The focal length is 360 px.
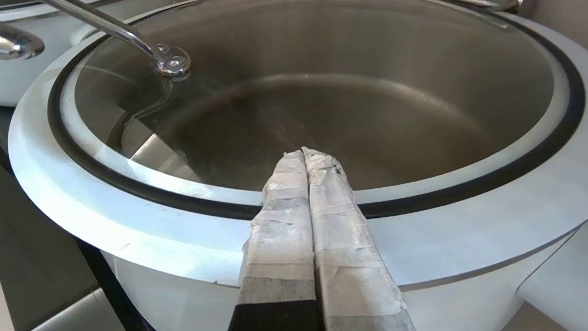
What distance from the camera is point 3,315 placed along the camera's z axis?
216mm

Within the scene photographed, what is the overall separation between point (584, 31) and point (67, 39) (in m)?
0.509

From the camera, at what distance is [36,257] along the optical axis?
10.04 inches

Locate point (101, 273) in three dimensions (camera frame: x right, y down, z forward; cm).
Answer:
(-13.8, 7.7, 24.5)

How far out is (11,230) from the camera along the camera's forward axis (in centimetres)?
27.7

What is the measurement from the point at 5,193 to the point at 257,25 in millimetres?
283

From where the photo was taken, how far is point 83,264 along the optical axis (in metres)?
0.251

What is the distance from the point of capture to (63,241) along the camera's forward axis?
270 millimetres

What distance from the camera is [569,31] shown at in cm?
30.2

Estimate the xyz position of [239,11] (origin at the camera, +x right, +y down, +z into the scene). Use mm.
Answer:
(-52, -144, 337)

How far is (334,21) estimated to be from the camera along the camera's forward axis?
35.2cm

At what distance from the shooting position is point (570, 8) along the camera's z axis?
294mm

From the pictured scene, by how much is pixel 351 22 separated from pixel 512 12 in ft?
0.436

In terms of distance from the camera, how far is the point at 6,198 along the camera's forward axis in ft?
1.013

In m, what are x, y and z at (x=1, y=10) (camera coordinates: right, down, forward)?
(-0.331, -0.175, 0.391)

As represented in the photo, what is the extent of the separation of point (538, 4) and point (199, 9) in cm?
28.9

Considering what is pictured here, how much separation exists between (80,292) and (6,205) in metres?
0.141
